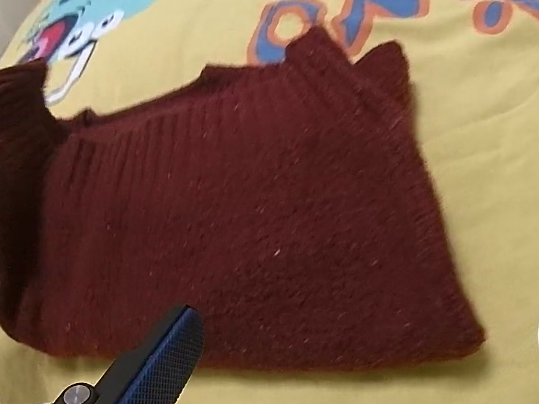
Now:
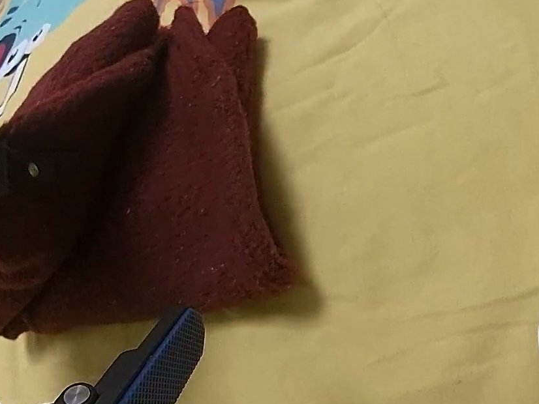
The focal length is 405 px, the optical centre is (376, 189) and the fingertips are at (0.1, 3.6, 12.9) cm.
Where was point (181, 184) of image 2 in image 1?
[348, 230]
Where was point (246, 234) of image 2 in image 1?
[450, 296]
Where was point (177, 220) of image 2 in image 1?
[343, 269]
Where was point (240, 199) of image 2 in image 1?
[442, 257]
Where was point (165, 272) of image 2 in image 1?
[324, 324]
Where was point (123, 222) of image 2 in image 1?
[269, 262]
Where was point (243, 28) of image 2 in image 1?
[402, 66]
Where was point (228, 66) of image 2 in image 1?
[400, 107]
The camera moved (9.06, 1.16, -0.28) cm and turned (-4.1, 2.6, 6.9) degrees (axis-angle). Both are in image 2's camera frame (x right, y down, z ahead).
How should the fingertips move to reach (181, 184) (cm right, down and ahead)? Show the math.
In image 1: (348, 230)
Lens distortion: too large to triangulate
Depth by eye ≈ 22.3 cm
Right of the camera ≈ -11.8 cm
Down from the camera ≈ -0.3 cm
Offset = (right, down, depth) - fingertips = (-11.8, -0.3, 22.3) - (0.1, 3.6, 12.9) = (-11.9, -3.9, 9.4) cm
Between the fingers? no
